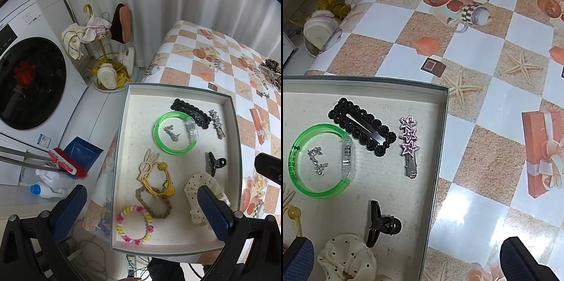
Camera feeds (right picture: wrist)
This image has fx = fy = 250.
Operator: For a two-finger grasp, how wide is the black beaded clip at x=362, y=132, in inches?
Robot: 1.2 inches
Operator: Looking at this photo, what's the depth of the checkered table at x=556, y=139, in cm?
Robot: 23.8 centimetres
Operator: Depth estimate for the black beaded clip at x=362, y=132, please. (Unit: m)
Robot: 0.245 metres
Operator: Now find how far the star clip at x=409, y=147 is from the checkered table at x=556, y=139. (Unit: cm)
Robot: 16.0 centimetres
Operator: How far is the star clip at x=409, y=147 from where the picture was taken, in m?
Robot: 0.245 metres
